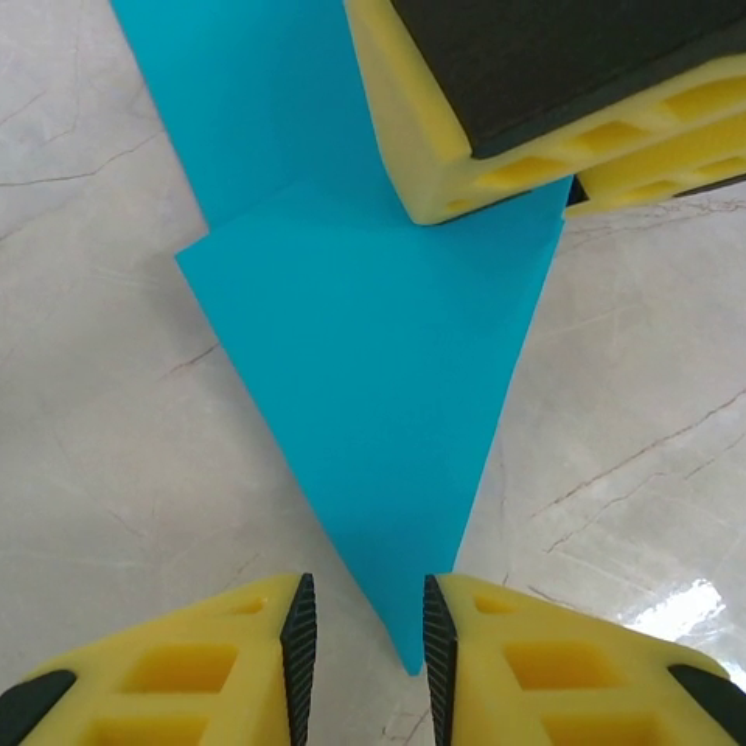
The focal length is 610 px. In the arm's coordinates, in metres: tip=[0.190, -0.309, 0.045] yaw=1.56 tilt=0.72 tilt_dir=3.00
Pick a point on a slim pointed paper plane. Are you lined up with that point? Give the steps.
Slim pointed paper plane: pixel (373, 373)
Where the gripper would land if it went straight down: (352, 589)
Offset right in the image ≈ 0.005 m
Offset up in the image ≈ 0.043 m
Image right, in the arm's axes = (cos(yaw), sin(yaw)) = (cos(1.56), sin(1.56)) = (0.011, 1.000)
Image up, in the arm's axes = (-sin(yaw), cos(yaw)) = (-1.000, 0.011)
Move = offset right × image right + offset up × image up = 0.005 × (0.011, 1.000) + 0.043 × (-1.000, 0.011) = (-0.043, 0.005) m
New position = tip + move = (0.190, -0.309) + (-0.043, 0.005) = (0.147, -0.304) m
Length of the move = √((-0.043)² + 0.005²) = 0.043 m
Lined up (within 0.02 m)? 0.043 ≥ 0.02, so no
